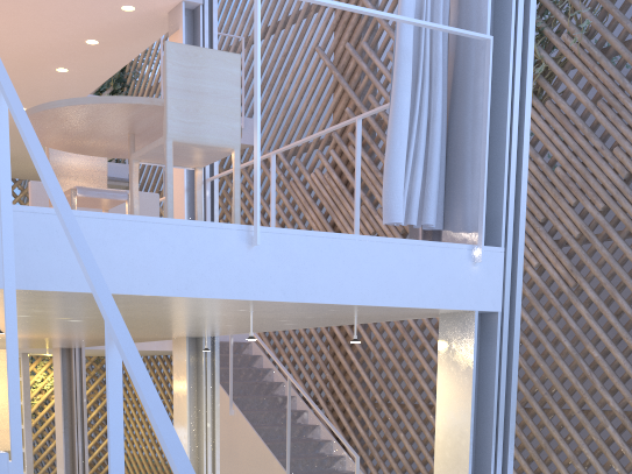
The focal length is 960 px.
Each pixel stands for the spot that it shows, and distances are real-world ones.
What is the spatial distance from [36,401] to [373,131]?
3.63m

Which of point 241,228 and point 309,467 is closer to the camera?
point 241,228

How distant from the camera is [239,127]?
2471 millimetres

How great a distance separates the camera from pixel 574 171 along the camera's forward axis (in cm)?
467

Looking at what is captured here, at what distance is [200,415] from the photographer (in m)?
4.20

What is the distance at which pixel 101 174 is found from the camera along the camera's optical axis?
3.26 metres

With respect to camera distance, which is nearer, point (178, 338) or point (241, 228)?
point (241, 228)

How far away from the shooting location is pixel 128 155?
3.11 metres

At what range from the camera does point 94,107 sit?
2.59 m

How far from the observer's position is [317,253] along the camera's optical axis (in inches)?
93.4

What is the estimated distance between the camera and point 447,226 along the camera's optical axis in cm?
275

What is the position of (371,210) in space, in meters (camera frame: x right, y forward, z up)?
(0.31, 5.74, 0.12)

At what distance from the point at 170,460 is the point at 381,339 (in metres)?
4.71

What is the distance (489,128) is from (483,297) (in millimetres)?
446

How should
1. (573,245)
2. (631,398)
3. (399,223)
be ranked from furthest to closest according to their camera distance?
(573,245)
(631,398)
(399,223)

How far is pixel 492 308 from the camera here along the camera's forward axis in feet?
8.67

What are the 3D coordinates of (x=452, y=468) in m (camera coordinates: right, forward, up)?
(0.38, 2.61, -0.62)

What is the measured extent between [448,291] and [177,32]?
2.25 m

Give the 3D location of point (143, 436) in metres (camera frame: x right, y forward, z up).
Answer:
(-1.40, 7.72, -1.57)

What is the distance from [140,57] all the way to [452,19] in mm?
5689

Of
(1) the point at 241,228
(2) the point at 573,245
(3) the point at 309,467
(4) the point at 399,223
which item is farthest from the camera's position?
(3) the point at 309,467

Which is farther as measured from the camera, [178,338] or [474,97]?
[178,338]

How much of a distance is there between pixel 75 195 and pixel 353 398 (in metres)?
3.05
